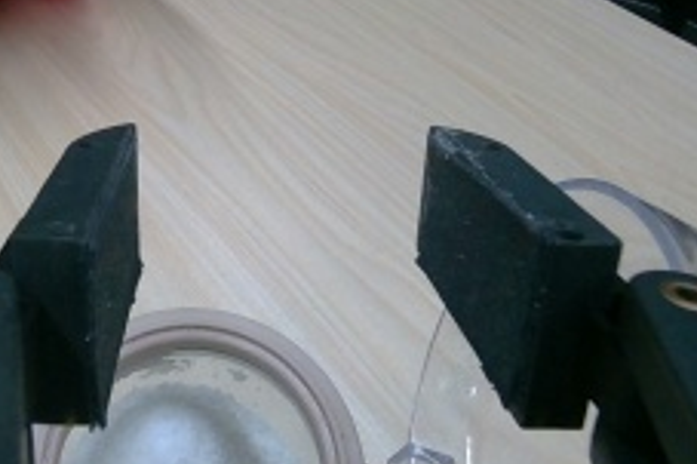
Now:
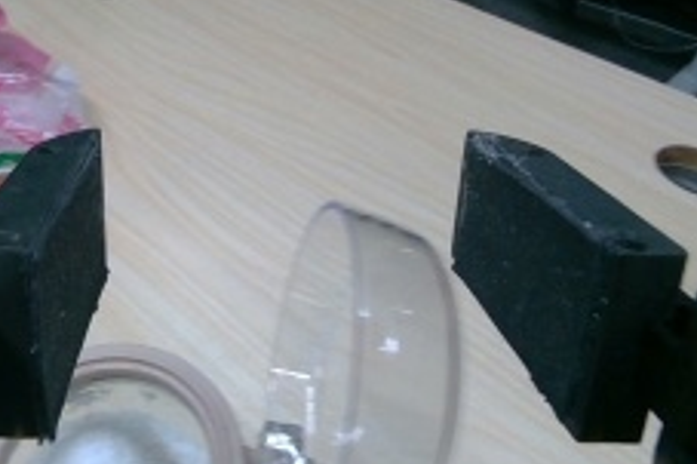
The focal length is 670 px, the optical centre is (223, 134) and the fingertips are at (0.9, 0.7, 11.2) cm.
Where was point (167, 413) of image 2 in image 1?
[253, 397]
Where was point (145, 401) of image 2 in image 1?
[228, 378]
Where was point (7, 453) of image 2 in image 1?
[65, 432]
